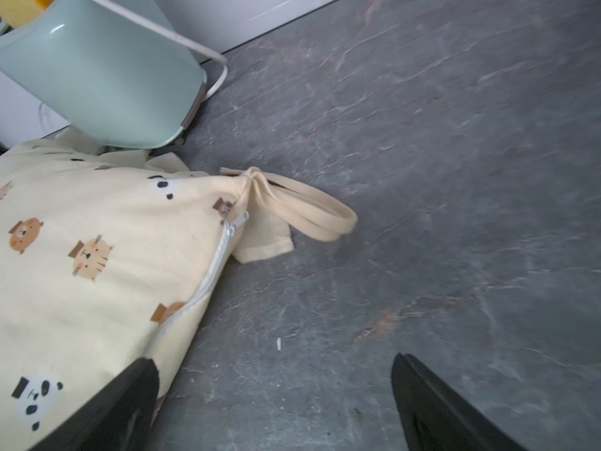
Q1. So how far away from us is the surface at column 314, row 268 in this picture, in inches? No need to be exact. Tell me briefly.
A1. Around 9 inches.

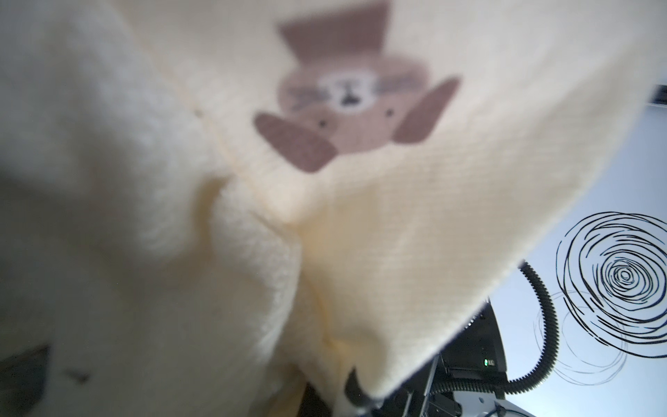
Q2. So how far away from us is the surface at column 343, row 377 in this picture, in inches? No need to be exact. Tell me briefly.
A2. Around 3 inches.

